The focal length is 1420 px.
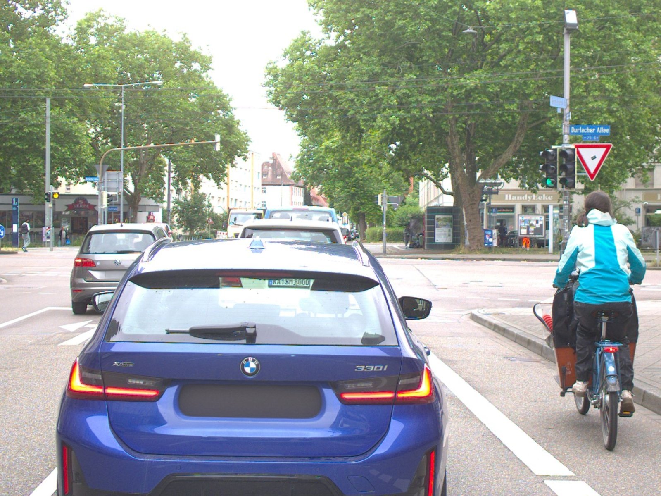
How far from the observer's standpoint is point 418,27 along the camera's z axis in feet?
225

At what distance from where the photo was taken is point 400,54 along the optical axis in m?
70.5

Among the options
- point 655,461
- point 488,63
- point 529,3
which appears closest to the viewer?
point 655,461

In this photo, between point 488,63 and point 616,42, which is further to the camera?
point 488,63

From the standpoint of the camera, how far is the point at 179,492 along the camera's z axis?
18.7 feet

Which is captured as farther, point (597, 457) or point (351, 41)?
point (351, 41)

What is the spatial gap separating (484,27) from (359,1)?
20.7 ft

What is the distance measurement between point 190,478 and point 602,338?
16.2 ft

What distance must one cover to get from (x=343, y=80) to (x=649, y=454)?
66.4 metres

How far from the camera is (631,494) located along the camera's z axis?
27.4 feet

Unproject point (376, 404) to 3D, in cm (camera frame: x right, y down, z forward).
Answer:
(19, 63, 578)

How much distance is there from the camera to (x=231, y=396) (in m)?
5.78

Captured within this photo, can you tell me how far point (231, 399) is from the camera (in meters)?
5.80

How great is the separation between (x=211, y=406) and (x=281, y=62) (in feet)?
225

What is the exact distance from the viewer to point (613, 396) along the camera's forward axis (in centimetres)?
978

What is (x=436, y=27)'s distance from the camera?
67.7 metres

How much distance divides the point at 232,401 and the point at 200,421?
0.16 meters

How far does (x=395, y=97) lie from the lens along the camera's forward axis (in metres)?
69.0

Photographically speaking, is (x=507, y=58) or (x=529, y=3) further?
(x=507, y=58)

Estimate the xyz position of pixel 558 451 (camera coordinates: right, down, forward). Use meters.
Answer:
(1.59, 1.41, 9.87)

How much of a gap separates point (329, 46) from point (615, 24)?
14.9 meters

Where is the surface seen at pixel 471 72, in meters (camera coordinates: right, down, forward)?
(7.36, -9.11, 73.79)

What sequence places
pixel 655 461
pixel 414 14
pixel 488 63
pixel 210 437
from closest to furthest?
pixel 210 437
pixel 655 461
pixel 414 14
pixel 488 63
